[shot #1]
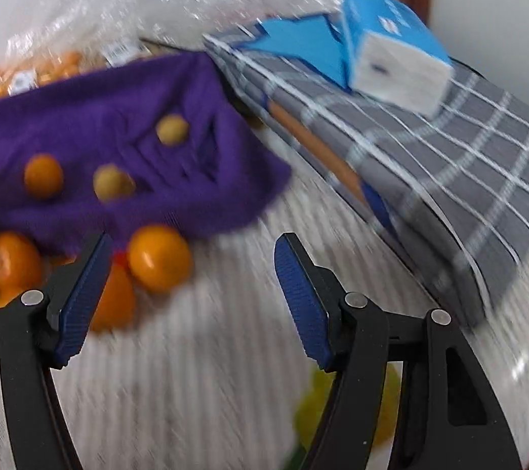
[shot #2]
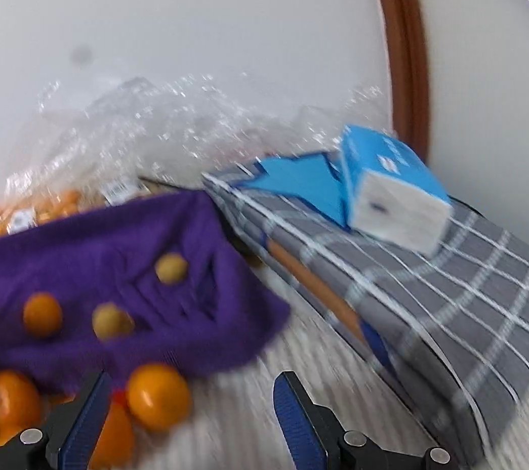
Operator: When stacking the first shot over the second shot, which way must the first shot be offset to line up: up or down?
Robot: down
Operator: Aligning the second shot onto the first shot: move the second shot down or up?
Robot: up
